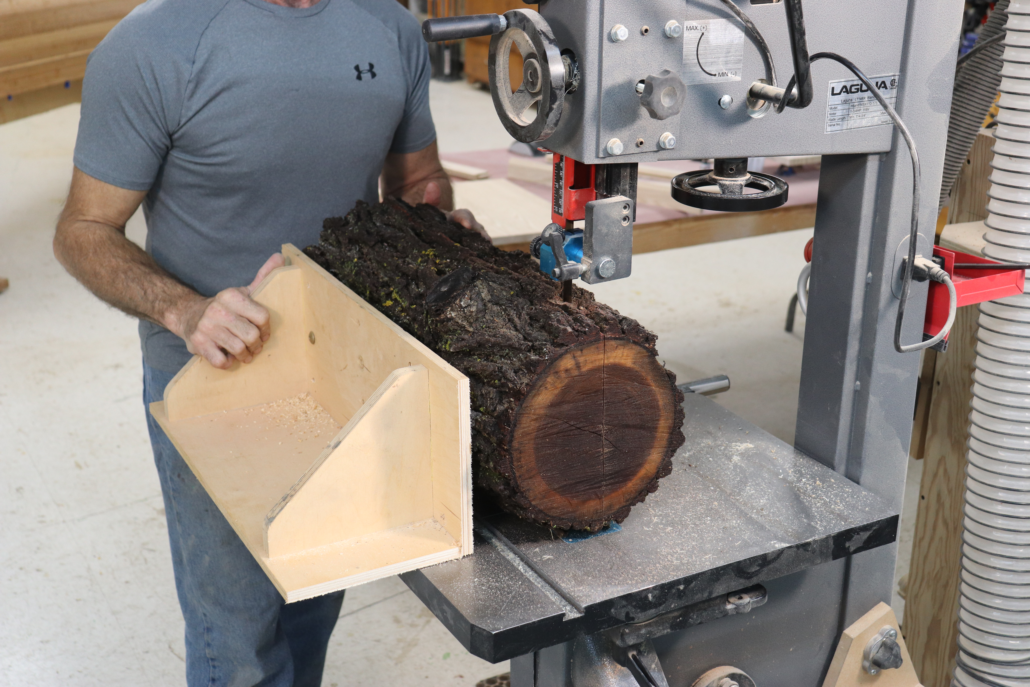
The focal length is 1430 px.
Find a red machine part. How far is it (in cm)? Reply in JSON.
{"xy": [968, 286], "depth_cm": 203.0}
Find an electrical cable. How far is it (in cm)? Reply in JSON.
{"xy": [914, 167], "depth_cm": 187.0}
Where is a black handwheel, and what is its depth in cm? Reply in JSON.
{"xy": [533, 76], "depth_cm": 173.5}
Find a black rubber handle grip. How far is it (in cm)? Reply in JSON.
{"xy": [461, 27], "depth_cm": 173.6}
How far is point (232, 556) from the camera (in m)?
2.586
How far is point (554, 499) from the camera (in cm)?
189.1
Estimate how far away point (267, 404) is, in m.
2.352
